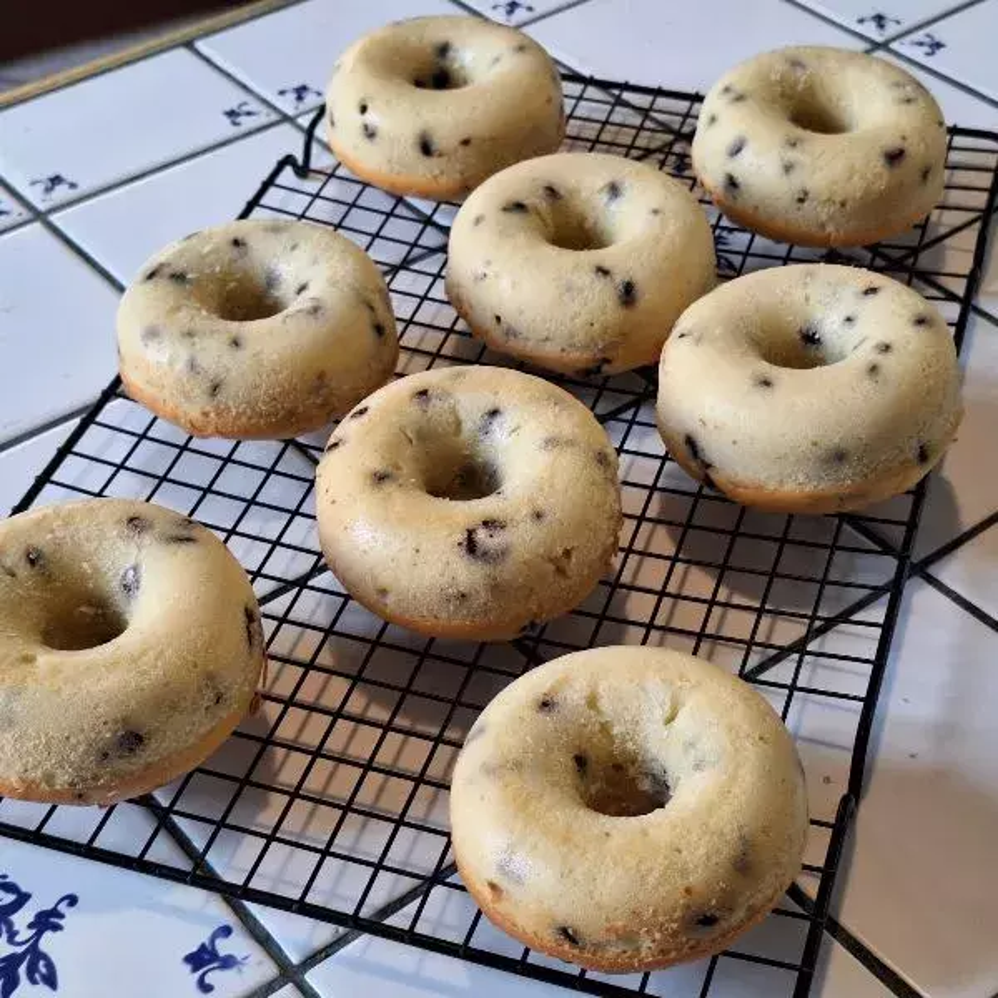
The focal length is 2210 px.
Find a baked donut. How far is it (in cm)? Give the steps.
Position in the image: (627, 809)
Endpoints: (451, 815), (804, 802)
Span in pixels = √((804 − 451)² + (815 − 802)²) = 353 px
Physical span ≈ 8.1 cm
Depth = focal length × physical span ÷ span in pixels = 2210 × 8.1 ÷ 353 = 50.7 cm
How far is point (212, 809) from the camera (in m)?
0.55
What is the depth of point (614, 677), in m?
0.53
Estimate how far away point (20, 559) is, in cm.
56.1
